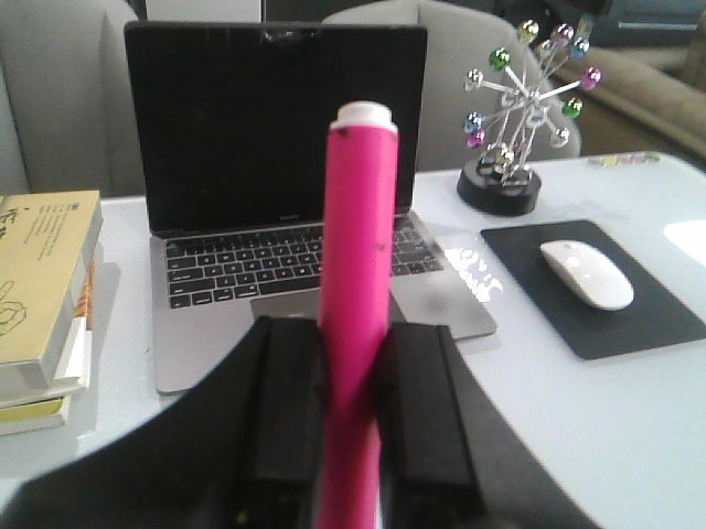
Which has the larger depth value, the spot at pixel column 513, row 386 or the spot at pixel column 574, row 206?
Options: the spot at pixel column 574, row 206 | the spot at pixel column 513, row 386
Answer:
the spot at pixel column 574, row 206
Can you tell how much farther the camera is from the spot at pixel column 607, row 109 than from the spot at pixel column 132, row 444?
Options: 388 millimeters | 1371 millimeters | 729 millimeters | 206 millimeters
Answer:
1371 millimeters
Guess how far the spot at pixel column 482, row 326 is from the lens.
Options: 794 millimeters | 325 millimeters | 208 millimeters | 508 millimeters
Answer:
508 millimeters
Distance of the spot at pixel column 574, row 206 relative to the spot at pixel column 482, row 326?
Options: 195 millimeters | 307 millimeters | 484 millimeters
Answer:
307 millimeters
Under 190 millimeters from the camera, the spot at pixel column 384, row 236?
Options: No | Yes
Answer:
Yes
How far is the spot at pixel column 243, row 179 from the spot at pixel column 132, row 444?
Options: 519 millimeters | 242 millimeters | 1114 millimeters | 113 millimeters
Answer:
519 millimeters
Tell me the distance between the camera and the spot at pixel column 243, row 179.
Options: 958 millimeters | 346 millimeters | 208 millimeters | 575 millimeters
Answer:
575 millimeters
